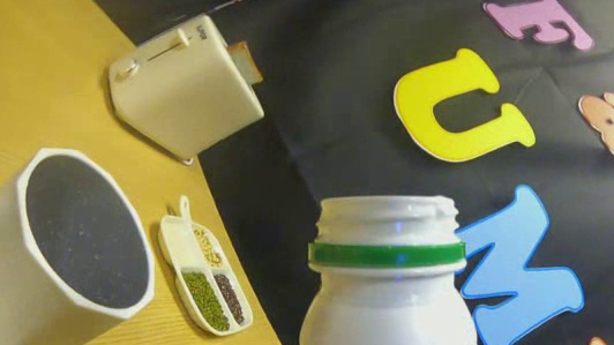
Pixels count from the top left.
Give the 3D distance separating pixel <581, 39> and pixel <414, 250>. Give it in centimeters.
140.2 cm
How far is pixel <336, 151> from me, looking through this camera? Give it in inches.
36.9 in
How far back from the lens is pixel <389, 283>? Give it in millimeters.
80 mm
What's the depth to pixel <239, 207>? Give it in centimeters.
92.2 cm
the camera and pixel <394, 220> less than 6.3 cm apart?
Nope
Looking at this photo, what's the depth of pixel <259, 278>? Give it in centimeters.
83.4 cm
